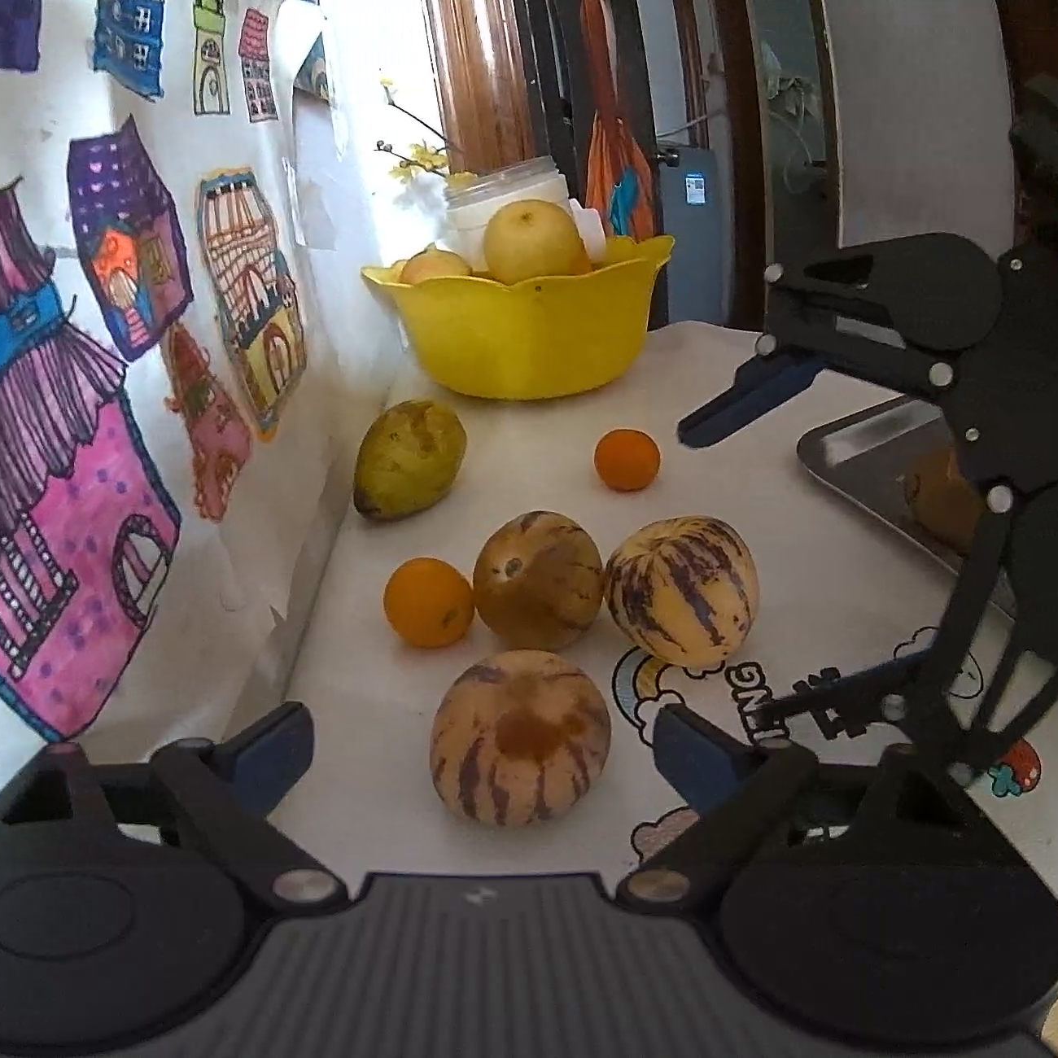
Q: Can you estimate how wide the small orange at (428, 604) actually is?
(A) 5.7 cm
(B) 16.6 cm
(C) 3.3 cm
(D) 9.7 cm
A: (C)
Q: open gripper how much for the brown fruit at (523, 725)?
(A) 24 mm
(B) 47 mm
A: (B)
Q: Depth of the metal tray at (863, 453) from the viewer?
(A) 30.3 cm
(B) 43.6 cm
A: (A)
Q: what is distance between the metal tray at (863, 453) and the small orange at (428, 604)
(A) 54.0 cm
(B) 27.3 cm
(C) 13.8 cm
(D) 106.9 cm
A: (B)
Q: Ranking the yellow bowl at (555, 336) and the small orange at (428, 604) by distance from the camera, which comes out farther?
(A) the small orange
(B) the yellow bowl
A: (B)
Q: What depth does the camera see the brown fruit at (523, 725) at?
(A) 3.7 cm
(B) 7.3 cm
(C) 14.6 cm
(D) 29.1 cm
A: (C)
